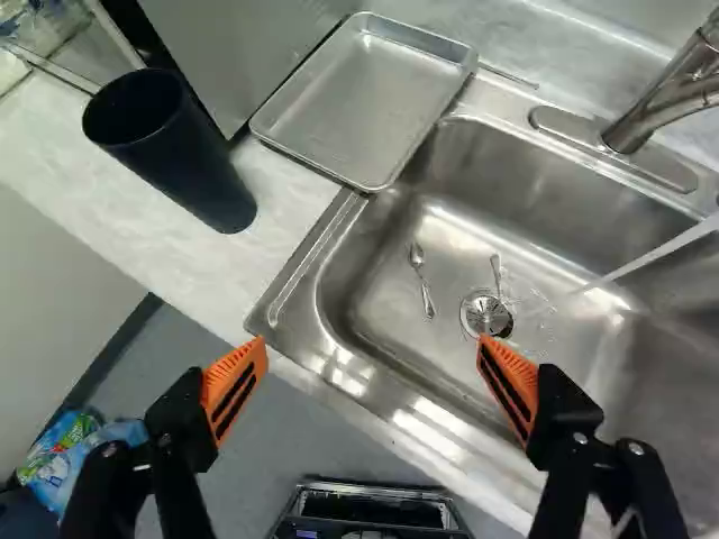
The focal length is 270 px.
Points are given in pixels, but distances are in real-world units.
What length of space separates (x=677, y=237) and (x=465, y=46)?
41.0 centimetres

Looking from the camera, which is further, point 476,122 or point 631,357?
point 631,357

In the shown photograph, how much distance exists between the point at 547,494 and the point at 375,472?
46.26 inches

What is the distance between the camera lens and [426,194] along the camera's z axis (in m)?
0.563

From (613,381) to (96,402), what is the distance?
1.769m

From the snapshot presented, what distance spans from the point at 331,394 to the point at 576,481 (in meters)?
0.254

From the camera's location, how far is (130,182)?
0.394 m

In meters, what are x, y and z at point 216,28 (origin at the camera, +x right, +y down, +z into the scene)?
(-0.169, -0.277, 0.285)

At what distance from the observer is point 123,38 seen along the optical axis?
22.5cm

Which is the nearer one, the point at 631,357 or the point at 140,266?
the point at 140,266

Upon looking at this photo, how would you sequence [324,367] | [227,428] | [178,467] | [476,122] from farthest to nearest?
[476,122]
[324,367]
[227,428]
[178,467]

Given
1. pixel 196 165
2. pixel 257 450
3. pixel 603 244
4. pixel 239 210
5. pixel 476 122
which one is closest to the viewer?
pixel 196 165

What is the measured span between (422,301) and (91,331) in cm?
127.6

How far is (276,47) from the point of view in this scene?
0.365 metres

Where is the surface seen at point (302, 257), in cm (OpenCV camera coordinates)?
(-9.0, -3.1, 35.5)

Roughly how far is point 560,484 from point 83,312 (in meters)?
1.397

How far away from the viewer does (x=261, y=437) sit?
1083 millimetres

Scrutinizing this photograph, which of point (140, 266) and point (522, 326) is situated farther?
point (522, 326)

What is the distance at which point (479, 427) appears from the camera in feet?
0.969

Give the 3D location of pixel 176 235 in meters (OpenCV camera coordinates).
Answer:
(-0.268, -0.063, 0.368)

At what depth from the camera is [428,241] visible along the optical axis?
0.582 m

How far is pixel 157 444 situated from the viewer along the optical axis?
3.93 inches

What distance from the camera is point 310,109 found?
42.7 centimetres
